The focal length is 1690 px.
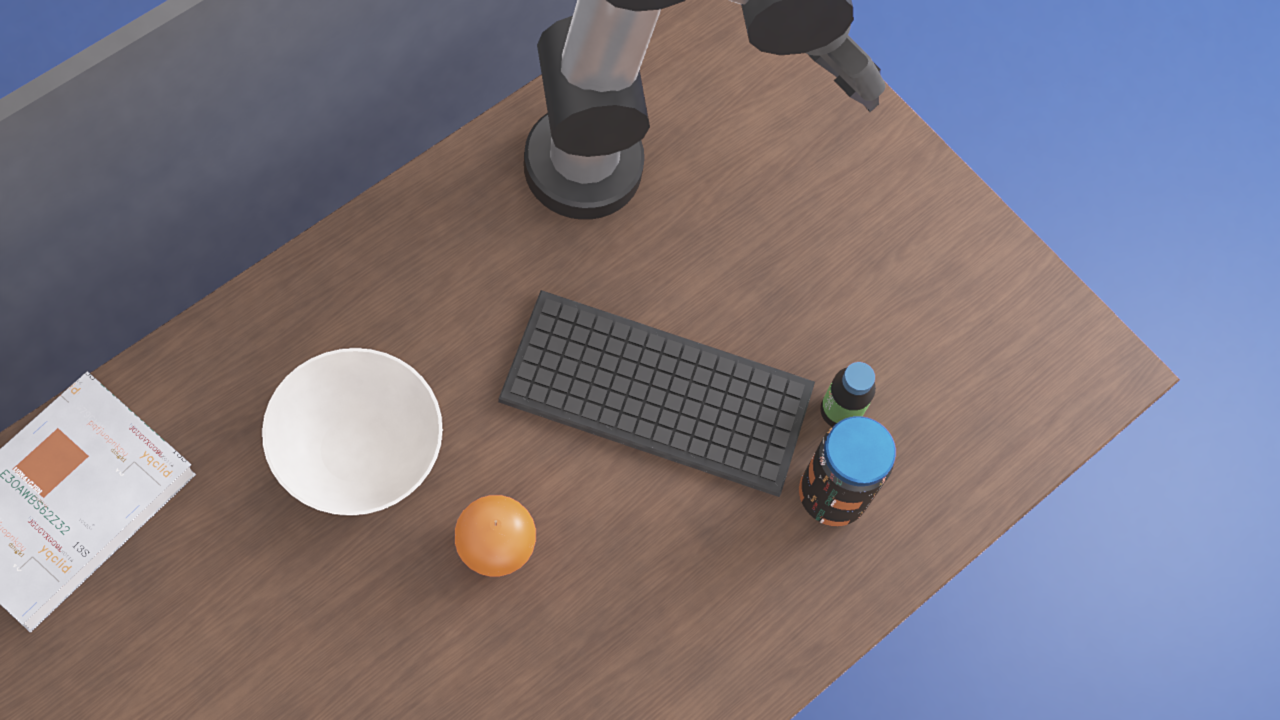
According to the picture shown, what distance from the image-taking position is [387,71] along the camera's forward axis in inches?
77.52

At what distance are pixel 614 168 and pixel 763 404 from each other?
0.985ft

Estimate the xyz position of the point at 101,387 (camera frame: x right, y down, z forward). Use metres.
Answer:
(-0.528, 0.027, 1.656)

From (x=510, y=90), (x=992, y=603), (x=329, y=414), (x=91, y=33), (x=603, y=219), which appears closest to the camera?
(x=329, y=414)

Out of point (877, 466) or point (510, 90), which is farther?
point (510, 90)

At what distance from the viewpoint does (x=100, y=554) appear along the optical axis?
160.4cm

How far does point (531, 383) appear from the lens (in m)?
1.72

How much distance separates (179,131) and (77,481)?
389mm

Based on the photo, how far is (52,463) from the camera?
1.62 meters

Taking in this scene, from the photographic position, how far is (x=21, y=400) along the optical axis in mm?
1976

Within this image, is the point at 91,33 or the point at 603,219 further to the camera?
the point at 91,33

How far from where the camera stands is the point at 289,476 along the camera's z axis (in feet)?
5.37

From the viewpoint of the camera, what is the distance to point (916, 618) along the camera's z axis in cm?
256.9

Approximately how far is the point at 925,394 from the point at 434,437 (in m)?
0.52

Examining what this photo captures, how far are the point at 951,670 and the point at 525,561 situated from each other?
1122 mm

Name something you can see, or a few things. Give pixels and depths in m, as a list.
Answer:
- bowl [352, 431]: 1.690 m
- jar [847, 471]: 1.581 m

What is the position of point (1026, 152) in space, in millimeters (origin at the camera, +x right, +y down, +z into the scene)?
(666, -358, 2911)

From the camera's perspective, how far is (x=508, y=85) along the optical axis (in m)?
2.22
